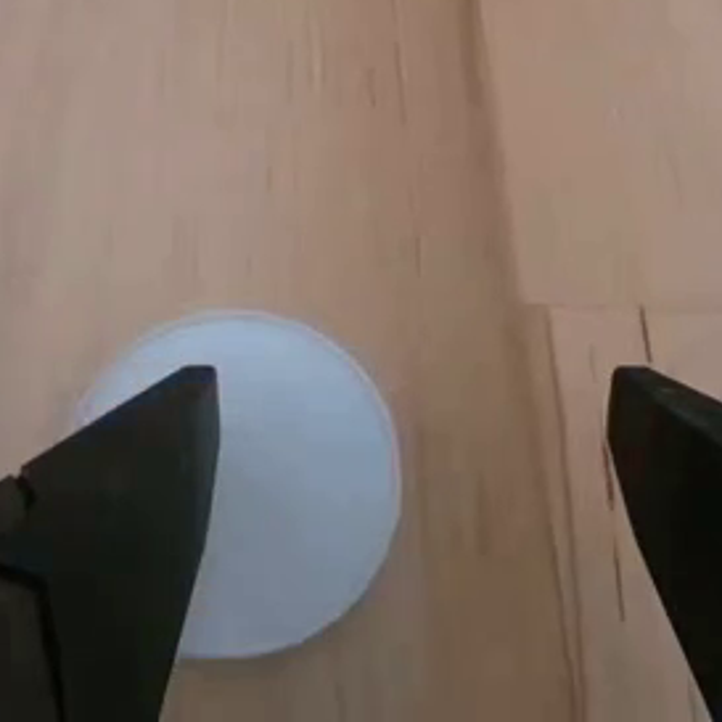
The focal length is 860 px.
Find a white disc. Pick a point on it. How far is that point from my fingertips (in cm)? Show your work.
Where the fingertips would meet: pixel (426, 396), depth ~ 10.9 cm
White disc: pixel (310, 469), depth ~ 11.2 cm
Ahead = object depth - fingertip depth = 11.2 - 10.9 = 0.3 cm
Right of the fingertips ~ -1.5 cm
Down from the fingertips ~ 1.0 cm
Straight-line distance = sqrt(ahead**2 + right**2 + down**2) = sqrt(0.3**2 + (-1.5)**2 + 1.0**2) = 1.8 cm
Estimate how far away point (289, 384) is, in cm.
11.4
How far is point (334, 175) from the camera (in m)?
0.141
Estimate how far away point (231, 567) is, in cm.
10.8
